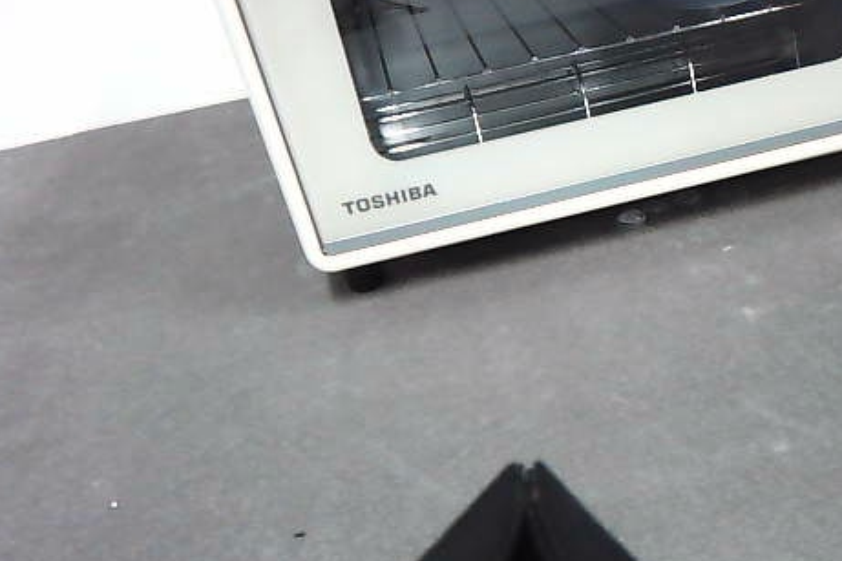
Aligning the TCP with the oven @ column 621, row 48 requires a shift to the right.
The along-axis distance from the fingertips to the oven @ column 621, row 48 works out to 26.5 centimetres.
To aim directly at the oven @ column 621, row 48, the end effector must shift, in its own camera frame, up.
